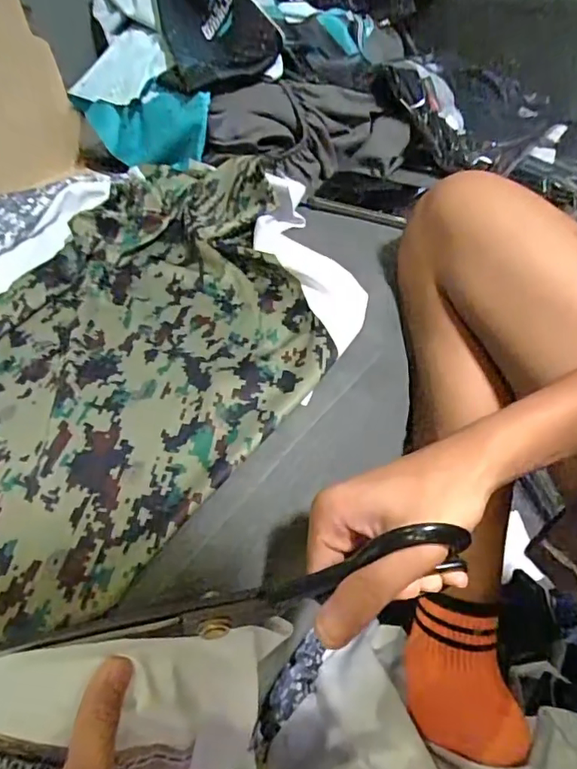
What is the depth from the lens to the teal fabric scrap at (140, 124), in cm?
60.7
